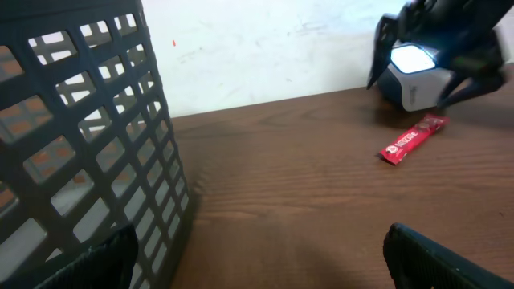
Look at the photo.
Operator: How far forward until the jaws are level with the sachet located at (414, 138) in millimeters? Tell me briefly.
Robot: The sachet located at (414, 138) is 273 mm ahead.
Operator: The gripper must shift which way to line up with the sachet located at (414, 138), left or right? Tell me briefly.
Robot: Going by the photo, right.
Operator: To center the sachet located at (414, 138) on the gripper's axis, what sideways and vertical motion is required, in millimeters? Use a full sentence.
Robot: It's 226 mm to the right and 85 mm down in the gripper's frame.
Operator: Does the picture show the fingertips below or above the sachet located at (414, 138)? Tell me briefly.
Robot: The fingertips appear below the sachet located at (414, 138) in the picture.
